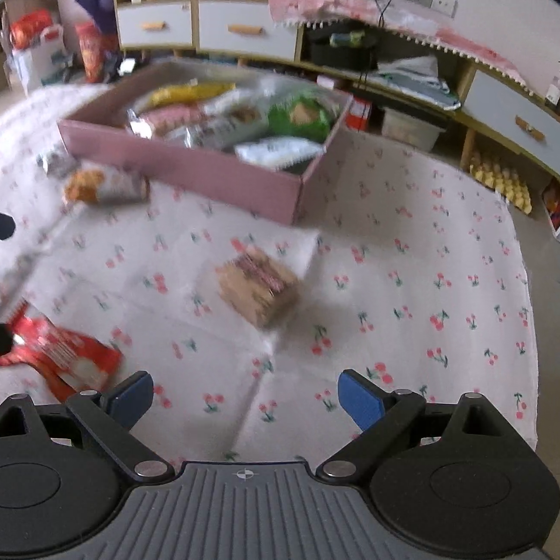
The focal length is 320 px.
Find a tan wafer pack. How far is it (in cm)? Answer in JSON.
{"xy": [258, 288], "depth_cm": 17.8}
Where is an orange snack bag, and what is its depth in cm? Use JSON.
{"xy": [103, 187], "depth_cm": 23.0}
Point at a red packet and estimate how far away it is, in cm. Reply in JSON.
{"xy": [60, 353], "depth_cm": 15.6}
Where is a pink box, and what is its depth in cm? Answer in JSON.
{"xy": [181, 172], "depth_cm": 23.2}
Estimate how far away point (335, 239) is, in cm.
22.5
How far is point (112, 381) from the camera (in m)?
0.162
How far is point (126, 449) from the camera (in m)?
0.062
